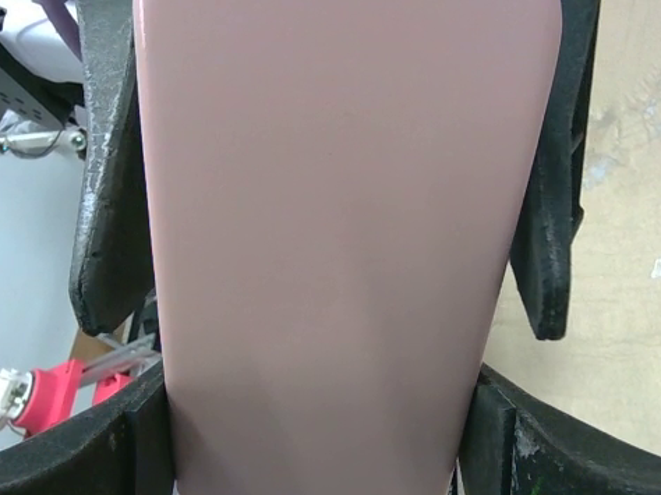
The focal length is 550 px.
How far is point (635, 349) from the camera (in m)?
0.388
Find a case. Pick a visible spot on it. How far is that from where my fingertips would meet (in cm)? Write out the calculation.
Where the fingertips would meet: at (320, 364), depth: about 15.0 cm
Case: at (335, 243), depth: about 9.9 cm
Forward = object depth - fingertip depth = 9.9 - 15.0 = -5.1 cm
Right of the fingertips: about 0.3 cm
Down from the fingertips: about -2.7 cm
Distance = sqrt(forward^2 + right^2 + down^2) = sqrt((-5.1)^2 + 0.3^2 + (-2.7)^2) = 5.8 cm
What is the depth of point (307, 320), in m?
0.105
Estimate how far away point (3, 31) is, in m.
0.319
